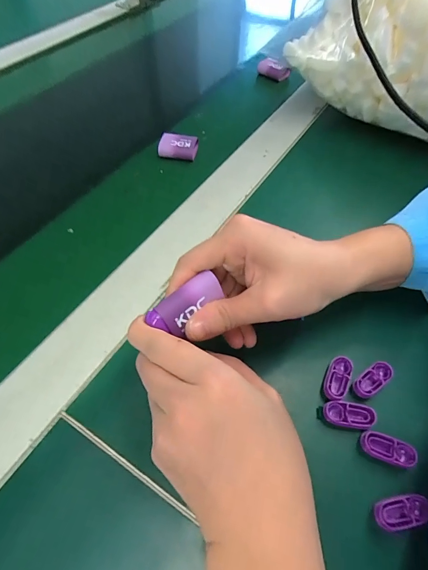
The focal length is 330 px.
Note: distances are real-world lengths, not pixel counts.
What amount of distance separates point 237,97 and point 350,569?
0.920 metres

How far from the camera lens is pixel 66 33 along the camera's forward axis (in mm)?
601

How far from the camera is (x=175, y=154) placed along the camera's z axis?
0.389 m

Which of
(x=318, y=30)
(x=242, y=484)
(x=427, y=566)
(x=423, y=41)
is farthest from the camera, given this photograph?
(x=318, y=30)

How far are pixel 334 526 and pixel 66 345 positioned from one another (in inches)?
8.62

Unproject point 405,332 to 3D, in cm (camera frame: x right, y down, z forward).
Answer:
(16.1, 4.0, 27.8)

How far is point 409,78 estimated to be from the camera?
338mm

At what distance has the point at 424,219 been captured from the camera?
0.243 metres

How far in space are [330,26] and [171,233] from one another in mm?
276

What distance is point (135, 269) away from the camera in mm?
295

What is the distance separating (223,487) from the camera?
0.151 meters

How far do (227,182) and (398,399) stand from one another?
0.264 m

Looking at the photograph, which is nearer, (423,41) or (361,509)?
(361,509)

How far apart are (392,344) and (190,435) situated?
0.655 feet

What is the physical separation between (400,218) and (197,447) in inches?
8.56

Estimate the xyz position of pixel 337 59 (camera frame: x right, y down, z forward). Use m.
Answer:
(0.131, -0.239, 0.349)

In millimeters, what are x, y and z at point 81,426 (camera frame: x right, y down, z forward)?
(-90, 95, 223)

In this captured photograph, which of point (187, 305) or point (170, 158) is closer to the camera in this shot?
point (187, 305)

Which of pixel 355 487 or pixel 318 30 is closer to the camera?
pixel 355 487

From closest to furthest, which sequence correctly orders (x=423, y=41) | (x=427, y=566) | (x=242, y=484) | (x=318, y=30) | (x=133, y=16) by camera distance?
(x=242, y=484) → (x=427, y=566) → (x=423, y=41) → (x=318, y=30) → (x=133, y=16)

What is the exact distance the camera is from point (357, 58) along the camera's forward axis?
0.347 m

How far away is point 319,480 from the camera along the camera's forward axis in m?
0.217

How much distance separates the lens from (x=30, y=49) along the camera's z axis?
1.874 feet
